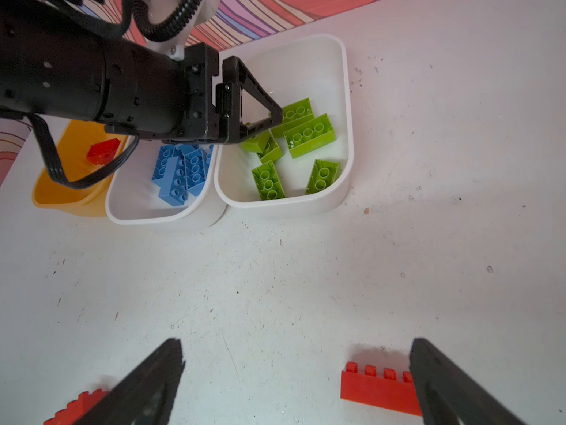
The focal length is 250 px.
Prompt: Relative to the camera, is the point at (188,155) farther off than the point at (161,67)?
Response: yes

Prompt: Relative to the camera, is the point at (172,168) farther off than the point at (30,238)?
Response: no

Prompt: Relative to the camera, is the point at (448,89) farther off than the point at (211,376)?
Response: yes

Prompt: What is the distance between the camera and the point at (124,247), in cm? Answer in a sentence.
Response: The distance between the lens and the point at (124,247) is 39 centimetres.

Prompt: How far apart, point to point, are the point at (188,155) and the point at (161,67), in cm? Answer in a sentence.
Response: The point at (188,155) and the point at (161,67) sit about 21 centimetres from each other.

